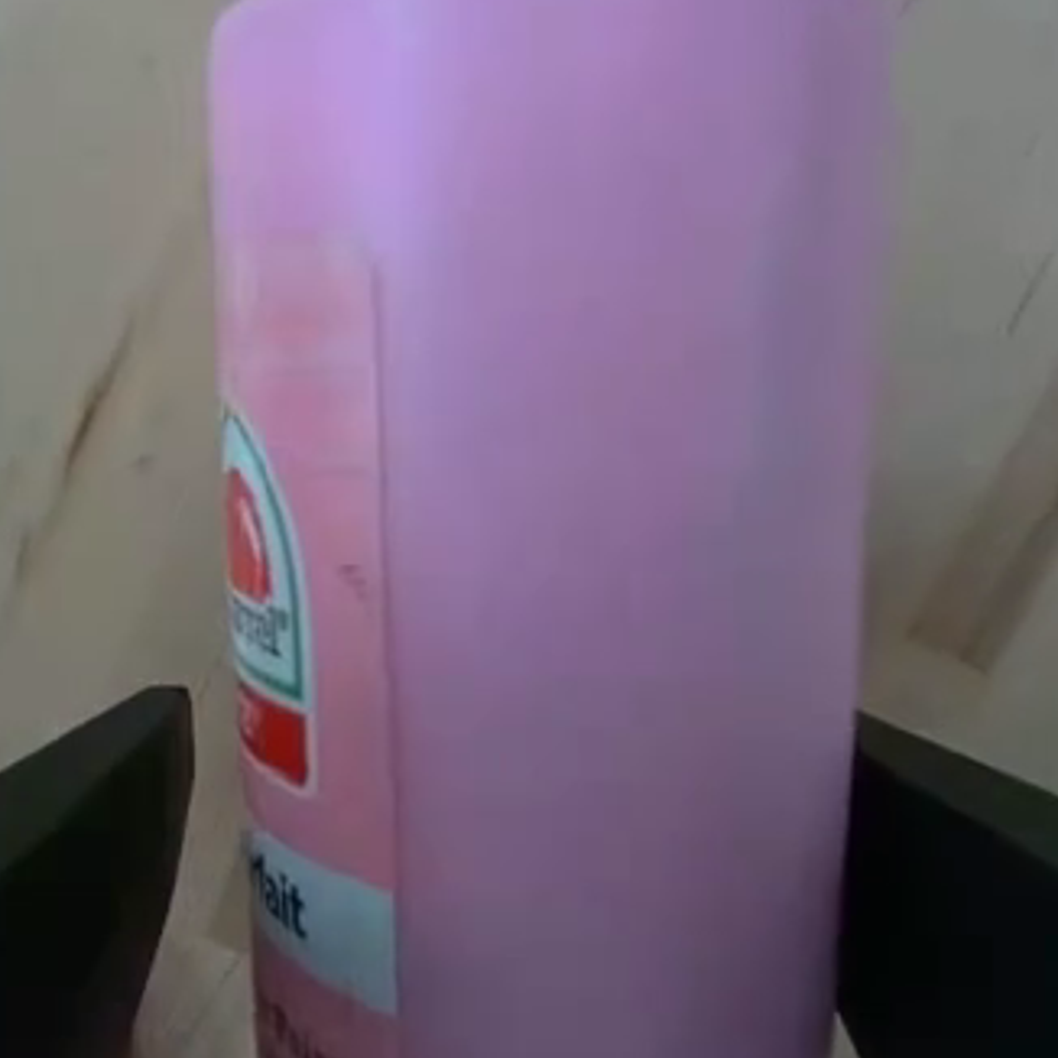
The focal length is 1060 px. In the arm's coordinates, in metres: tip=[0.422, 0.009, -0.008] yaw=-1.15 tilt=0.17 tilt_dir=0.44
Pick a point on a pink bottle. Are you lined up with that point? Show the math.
Pink bottle: at (546, 137)
Going straight down, the gripper lands at: (476, 726)
Error right in the image ≈ 0.000 m
Error up in the image ≈ 0.051 m
Image right, in the arm's axes = (cos(yaw), sin(yaw)) = (cos(-1.15), sin(-1.15)) = (0.408, -0.913)
Image up, in the arm's axes = (-sin(yaw), cos(yaw)) = (0.913, 0.408)
Move = error right * image right + error up * image up = 0.000 * (0.408, -0.913) + 0.051 * (0.913, 0.408) = (0.047, 0.021) m
New position = tip + move = (0.422, 0.009) + (0.047, 0.021) = (0.469, 0.030) m
Distance to move = sqrt(0.047^2 + 0.021^2) = 0.051 m
Lined up (within 0.02 m)? 0.051 >= 0.02, so no
